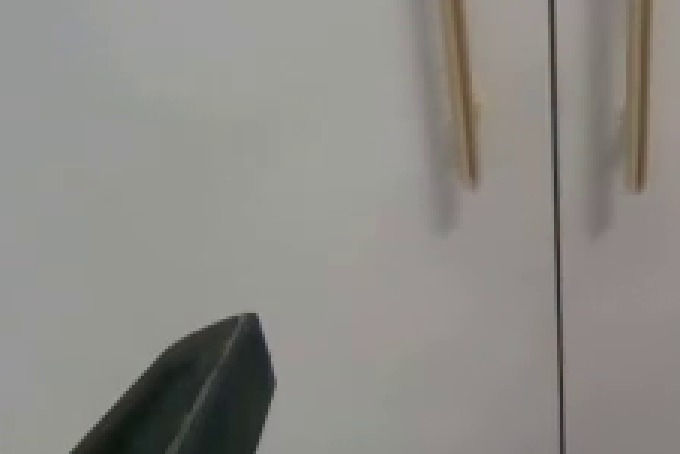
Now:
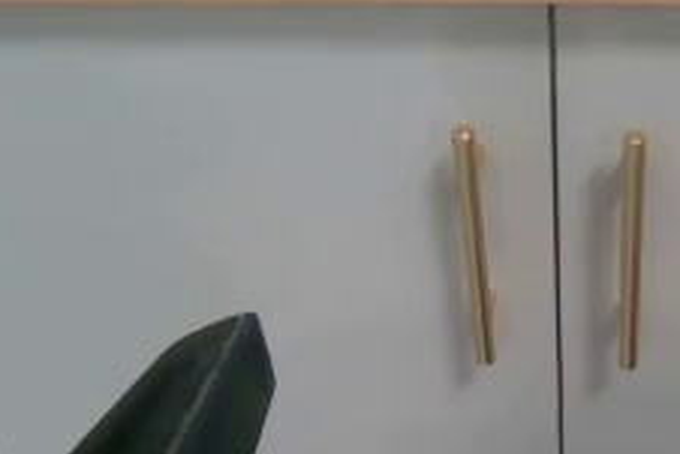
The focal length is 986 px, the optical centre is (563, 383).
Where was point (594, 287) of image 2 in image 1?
[595, 91]
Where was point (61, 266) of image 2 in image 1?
out of view
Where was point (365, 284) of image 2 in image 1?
[331, 92]
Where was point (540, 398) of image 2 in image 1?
[534, 242]
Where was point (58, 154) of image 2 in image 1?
out of view
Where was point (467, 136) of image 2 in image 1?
out of view
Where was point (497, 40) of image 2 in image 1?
out of view
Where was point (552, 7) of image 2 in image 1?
out of view
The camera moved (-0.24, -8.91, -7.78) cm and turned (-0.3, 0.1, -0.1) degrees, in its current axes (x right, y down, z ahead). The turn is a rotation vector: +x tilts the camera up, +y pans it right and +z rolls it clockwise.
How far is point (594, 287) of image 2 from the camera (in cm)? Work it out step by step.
Same point in image 1: (595, 91)
Lens distortion: small
Without the rotation = (595, 91) rotated by (0.3, -0.1, 0.1) degrees = (594, 85)
Shift in y = 85 - 287 = -202 px
Pixels from centre = 85 - 383 = -298 px
Depth = (focal length * move down - pixels from centre * move ahead) / shift = (986 * (-8.91) - (-298) * (-7.78)) / (-202) = (-8785.26 - 2318.44) / (-202) = -11103.7 / (-202) = 55.0 cm
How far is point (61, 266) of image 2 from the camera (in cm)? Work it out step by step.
Same point in image 1: out of view, so can't triangulate
Depth by eye: about 56.2 cm
